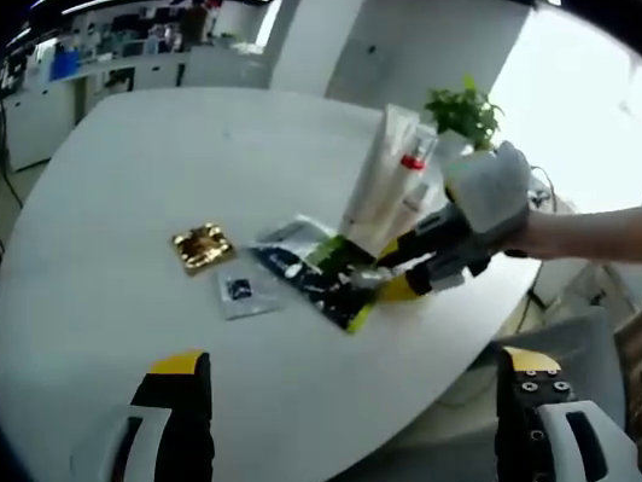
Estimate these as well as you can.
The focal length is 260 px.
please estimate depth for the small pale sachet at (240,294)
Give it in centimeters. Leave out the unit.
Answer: 24
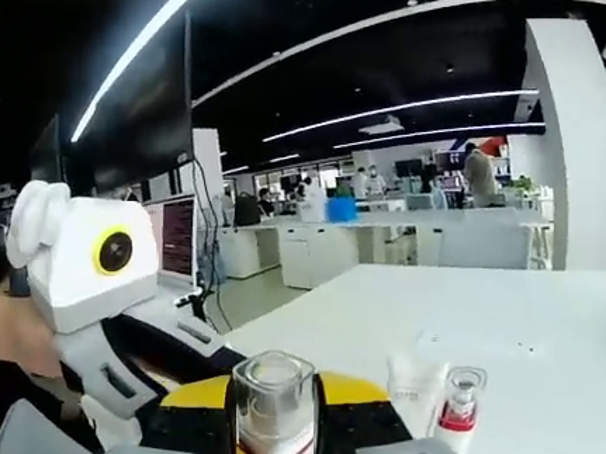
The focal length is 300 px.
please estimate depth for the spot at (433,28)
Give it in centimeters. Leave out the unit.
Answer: 237
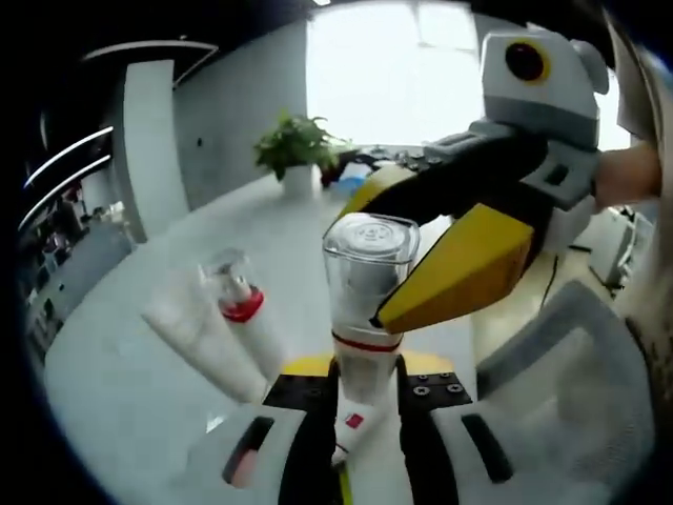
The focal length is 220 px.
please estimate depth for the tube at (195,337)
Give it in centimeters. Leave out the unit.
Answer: 11
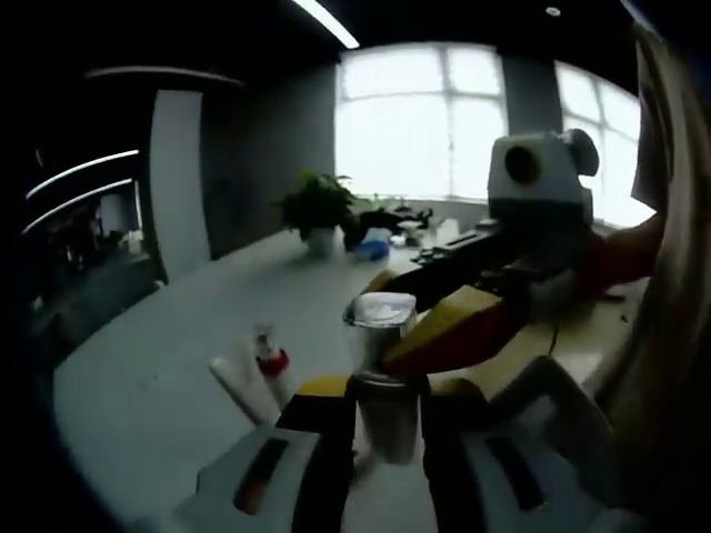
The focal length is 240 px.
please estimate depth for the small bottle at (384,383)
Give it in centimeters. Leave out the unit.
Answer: 9
